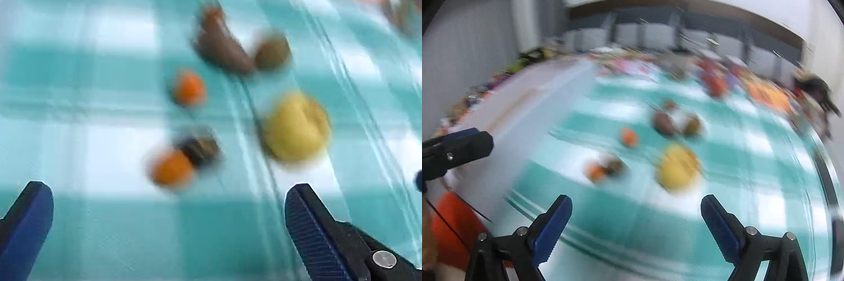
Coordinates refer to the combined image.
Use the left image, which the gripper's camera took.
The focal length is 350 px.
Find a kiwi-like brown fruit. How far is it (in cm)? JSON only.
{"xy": [273, 53], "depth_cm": 38.2}
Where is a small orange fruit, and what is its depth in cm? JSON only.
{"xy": [189, 88], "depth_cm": 32.6}
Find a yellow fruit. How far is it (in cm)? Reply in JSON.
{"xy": [296, 129], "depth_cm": 29.1}
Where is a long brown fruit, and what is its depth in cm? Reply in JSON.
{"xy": [222, 45], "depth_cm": 37.4}
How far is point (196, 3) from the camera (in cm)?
48.5
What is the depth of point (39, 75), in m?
0.333
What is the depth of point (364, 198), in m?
0.301
